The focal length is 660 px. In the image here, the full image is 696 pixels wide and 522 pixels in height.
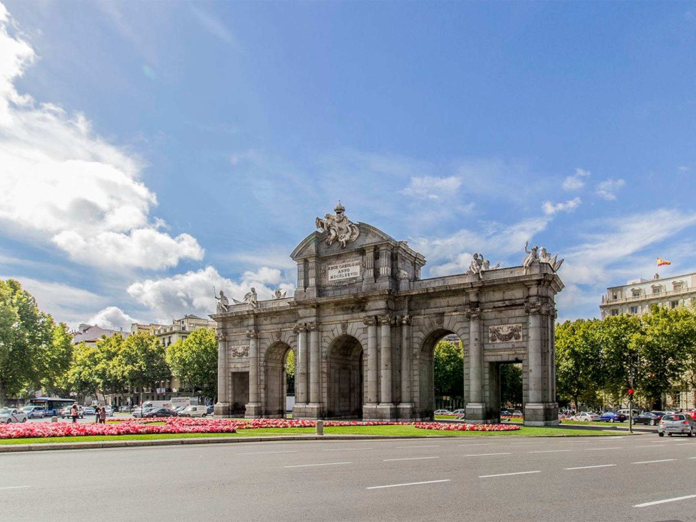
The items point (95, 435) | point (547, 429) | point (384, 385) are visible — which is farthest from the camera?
point (384, 385)

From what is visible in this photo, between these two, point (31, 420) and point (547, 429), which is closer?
point (547, 429)

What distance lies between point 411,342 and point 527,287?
10278 mm

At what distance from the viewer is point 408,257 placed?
54.0 meters

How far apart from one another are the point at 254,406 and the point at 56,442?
110 feet

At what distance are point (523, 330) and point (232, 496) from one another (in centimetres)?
3576

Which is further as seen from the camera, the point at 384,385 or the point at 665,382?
the point at 665,382

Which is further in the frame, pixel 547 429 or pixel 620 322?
pixel 620 322

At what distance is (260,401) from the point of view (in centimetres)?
6043

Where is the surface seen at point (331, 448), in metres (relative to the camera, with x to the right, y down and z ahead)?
(-0.67, 7.59, 26.53)

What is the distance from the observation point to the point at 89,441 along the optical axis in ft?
88.8

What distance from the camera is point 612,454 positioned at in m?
23.8

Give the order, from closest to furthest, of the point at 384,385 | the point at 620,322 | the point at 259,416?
the point at 384,385 → the point at 259,416 → the point at 620,322

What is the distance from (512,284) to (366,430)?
1511 cm

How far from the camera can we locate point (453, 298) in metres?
49.3

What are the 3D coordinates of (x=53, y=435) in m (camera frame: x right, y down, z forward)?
(-13.23, 7.85, 29.37)

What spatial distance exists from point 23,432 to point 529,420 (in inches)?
1210

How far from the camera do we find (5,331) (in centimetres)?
7118

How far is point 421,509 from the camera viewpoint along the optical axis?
461 inches

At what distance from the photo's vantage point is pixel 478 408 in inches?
1830

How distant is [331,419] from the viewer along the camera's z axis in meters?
54.2

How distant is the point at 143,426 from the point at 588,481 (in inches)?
977

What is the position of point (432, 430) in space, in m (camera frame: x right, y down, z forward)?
(5.19, 10.36, 40.17)
